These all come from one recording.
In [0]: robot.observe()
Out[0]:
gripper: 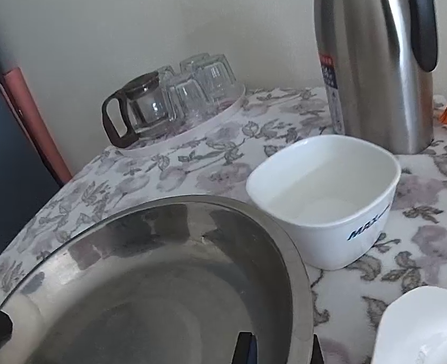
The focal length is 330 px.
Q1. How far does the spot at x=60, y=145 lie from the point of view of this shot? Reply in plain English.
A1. It's about 141.6 centimeters away.

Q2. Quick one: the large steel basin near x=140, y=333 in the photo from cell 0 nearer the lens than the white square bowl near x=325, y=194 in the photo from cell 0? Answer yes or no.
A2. Yes

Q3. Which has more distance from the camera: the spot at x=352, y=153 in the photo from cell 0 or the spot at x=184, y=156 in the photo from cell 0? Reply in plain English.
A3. The spot at x=184, y=156 in the photo from cell 0 is further.

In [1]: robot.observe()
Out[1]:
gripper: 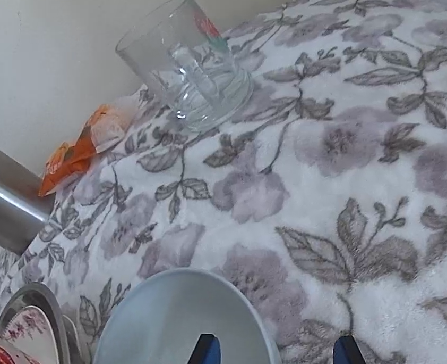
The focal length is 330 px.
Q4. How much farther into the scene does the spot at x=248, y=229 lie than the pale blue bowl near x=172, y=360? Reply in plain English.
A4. 4.5 centimeters, approximately.

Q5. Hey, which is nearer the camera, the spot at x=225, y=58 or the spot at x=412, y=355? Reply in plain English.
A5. The spot at x=412, y=355.

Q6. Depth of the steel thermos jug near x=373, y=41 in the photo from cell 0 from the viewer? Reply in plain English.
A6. About 27.2 centimeters.

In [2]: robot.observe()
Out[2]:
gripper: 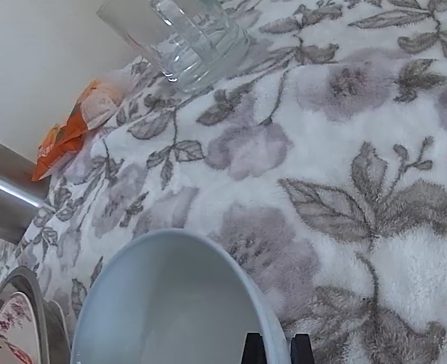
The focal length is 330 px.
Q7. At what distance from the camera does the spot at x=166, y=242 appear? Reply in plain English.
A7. It's 13.9 centimeters away.

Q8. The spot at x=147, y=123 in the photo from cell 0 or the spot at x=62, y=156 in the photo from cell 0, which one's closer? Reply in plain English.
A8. The spot at x=147, y=123 in the photo from cell 0.

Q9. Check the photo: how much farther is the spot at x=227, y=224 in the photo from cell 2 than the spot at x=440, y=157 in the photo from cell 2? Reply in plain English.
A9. My estimate is 5.5 centimeters.

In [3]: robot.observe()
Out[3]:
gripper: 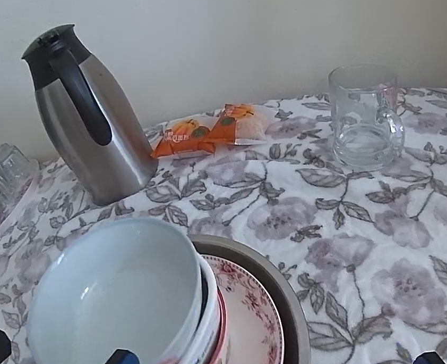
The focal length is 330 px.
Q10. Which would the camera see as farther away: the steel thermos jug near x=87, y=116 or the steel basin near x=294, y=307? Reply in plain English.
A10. The steel thermos jug, I'd say.

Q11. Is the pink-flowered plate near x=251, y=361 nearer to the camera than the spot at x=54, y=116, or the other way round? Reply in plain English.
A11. It looks like the pink-flowered plate near x=251, y=361 is nearer.

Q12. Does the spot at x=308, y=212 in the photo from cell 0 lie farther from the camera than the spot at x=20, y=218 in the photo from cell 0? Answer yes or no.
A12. No

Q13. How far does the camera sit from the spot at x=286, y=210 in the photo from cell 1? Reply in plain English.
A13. That's 20.3 centimeters.

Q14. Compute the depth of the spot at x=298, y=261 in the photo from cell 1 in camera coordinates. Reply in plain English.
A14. About 17.8 centimeters.

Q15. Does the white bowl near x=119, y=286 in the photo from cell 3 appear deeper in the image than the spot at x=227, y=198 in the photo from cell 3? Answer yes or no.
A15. No

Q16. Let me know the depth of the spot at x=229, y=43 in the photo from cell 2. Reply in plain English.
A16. The spot at x=229, y=43 in the photo from cell 2 sits about 25.8 centimeters away.

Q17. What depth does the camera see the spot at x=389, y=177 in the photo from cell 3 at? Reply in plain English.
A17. Around 35.6 centimeters.

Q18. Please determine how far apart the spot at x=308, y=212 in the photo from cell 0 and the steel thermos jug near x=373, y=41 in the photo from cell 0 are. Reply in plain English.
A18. I get 18.1 centimeters.

